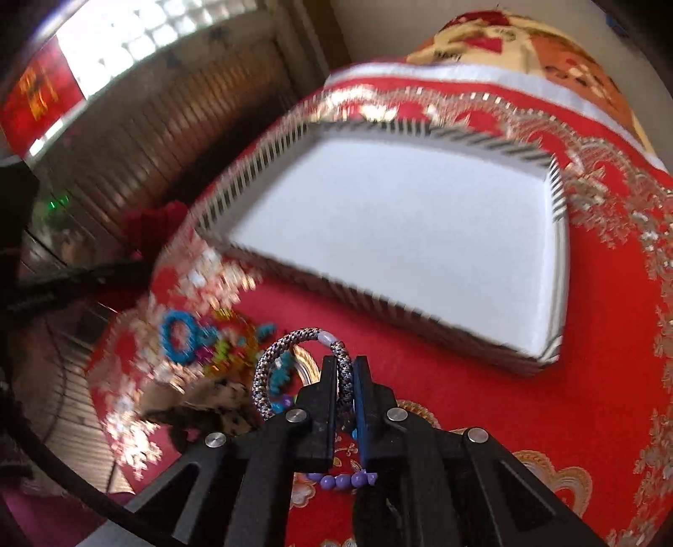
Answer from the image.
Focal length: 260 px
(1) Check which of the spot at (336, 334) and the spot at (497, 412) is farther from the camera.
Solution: the spot at (336, 334)
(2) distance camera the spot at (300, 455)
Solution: 2.6 inches
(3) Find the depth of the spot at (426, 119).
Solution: 11.3 inches
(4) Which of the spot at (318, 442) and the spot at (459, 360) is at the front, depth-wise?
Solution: the spot at (318, 442)
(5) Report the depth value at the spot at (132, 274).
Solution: 5.5 inches
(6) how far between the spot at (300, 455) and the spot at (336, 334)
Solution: 4.7 inches
